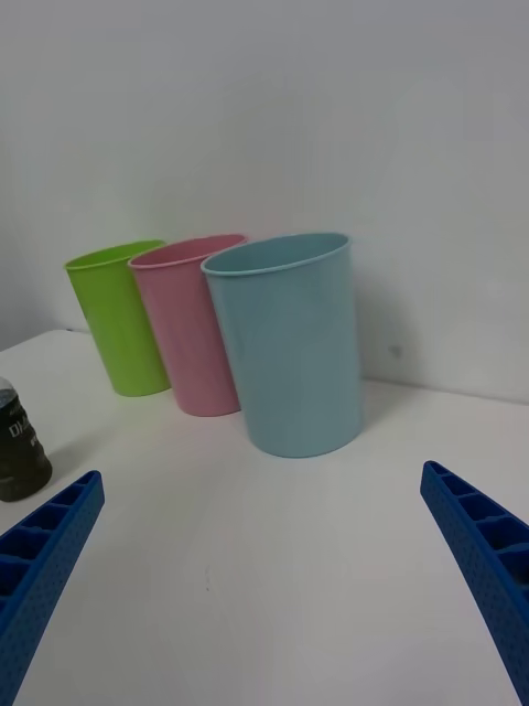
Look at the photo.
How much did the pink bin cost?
I can't tell from the photo.
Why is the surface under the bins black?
It isn't black; it's white.
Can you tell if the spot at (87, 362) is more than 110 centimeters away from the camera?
No.
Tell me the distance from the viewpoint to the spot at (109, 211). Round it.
80 centimeters.
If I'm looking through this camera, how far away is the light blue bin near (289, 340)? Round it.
43 centimeters.
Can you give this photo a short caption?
Three colorful bins beside a white wall
